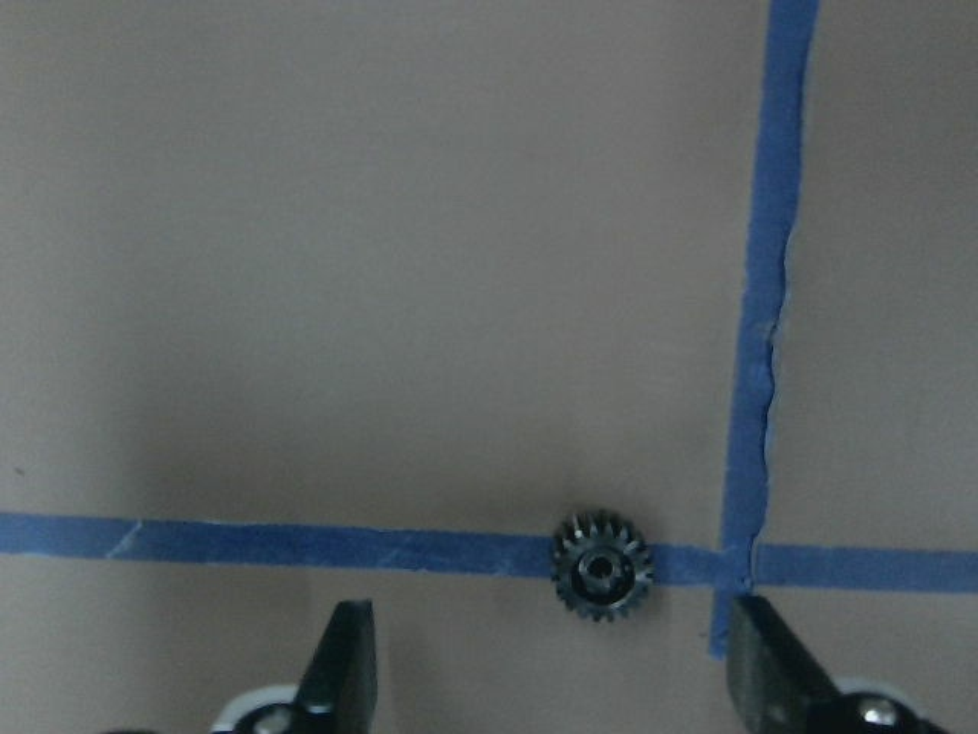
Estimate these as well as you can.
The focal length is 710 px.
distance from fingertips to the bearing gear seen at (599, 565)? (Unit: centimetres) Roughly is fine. 2cm in a straight line.
